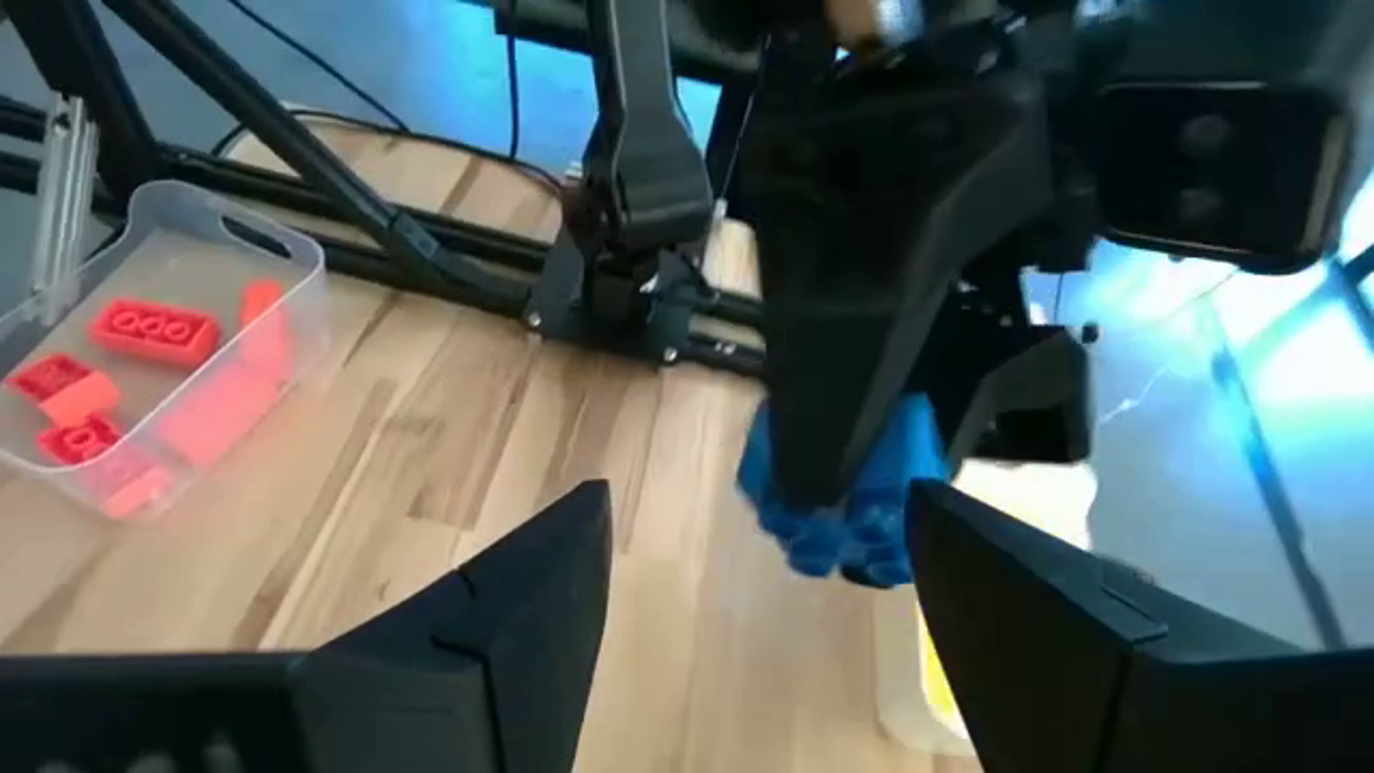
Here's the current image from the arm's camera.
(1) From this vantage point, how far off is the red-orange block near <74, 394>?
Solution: 0.408 meters
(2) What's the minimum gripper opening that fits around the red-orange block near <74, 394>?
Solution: 0.035 meters
